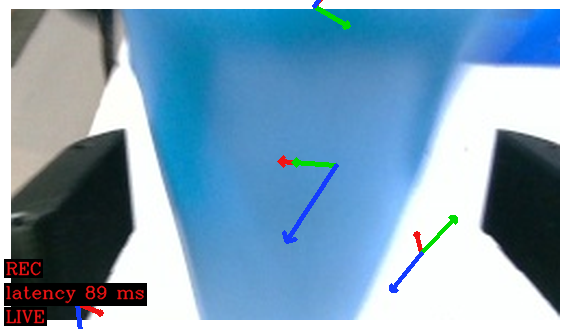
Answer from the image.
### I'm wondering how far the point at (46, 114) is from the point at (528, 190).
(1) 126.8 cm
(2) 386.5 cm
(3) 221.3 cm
(1)

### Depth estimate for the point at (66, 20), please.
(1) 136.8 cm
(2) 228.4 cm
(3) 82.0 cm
(1)

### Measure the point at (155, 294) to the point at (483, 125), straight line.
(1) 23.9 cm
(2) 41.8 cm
(1)

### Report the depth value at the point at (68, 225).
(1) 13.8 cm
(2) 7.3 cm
(2)

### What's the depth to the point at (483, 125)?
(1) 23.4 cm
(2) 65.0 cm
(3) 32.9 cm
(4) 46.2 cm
(3)

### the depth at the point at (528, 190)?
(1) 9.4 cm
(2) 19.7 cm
(1)

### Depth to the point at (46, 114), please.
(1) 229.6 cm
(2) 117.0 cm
(2)

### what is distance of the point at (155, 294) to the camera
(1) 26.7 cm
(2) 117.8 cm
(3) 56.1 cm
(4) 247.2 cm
(1)

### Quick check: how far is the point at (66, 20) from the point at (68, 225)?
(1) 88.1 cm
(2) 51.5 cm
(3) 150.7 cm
(3)

